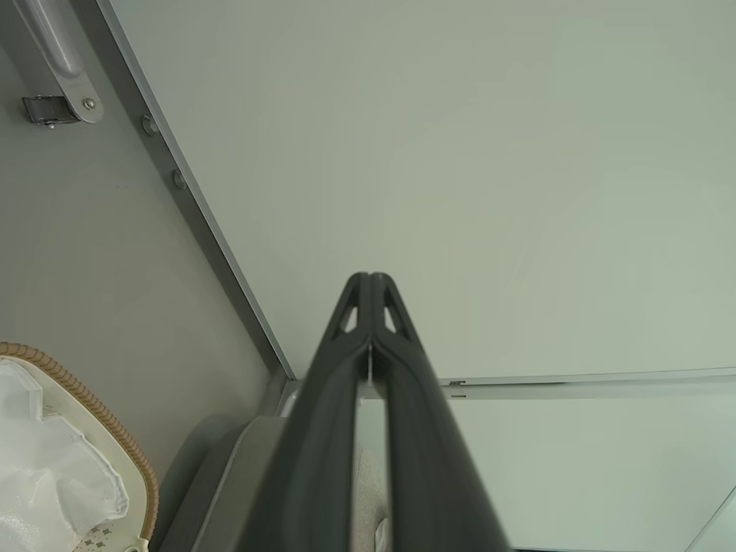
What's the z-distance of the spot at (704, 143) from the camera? 0.483 meters
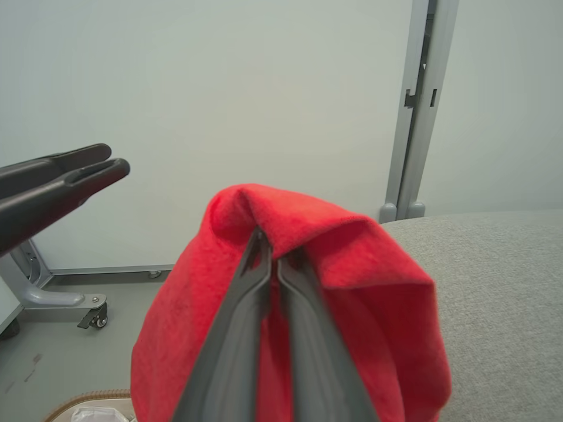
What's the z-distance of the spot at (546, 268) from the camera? 0.313 meters
